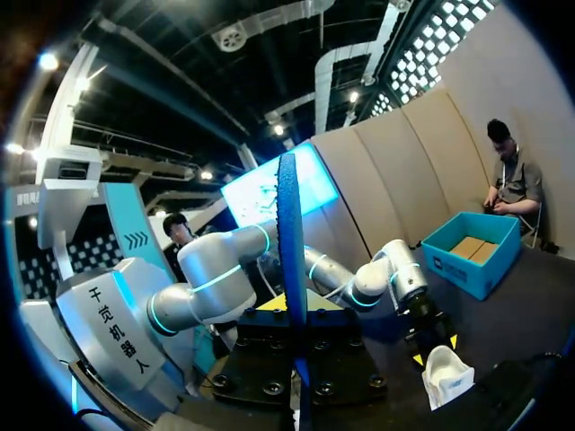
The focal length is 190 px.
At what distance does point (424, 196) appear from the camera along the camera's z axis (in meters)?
2.087

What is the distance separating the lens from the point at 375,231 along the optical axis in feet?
6.679

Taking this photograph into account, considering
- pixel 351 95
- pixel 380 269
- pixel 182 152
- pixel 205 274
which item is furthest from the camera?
pixel 351 95

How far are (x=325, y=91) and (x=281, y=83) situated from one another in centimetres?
128.7

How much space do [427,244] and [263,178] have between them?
1578mm

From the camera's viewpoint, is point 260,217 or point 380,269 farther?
point 260,217

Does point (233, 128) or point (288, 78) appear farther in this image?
point (233, 128)

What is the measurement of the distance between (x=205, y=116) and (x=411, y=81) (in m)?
5.471

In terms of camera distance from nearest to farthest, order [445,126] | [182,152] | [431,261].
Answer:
[431,261], [445,126], [182,152]

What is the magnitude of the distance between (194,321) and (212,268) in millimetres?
132

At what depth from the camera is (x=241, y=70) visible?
10.168 feet

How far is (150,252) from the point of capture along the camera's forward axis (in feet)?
6.078

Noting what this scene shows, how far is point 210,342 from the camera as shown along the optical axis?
79.08 inches

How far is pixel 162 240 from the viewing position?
7.923 feet

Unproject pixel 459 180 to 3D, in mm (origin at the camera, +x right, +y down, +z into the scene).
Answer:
(2152, -541, 1846)

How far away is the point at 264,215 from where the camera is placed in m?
1.863

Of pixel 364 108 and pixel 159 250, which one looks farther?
pixel 364 108

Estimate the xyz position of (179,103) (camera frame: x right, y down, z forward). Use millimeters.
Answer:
(-2751, -2664, 3023)

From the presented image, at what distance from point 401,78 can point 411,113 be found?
3273mm

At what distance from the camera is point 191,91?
2.933 m

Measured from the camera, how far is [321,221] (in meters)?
1.957

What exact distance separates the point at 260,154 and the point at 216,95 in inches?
120.57

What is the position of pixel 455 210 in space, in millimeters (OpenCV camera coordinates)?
(2165, -144, 1978)
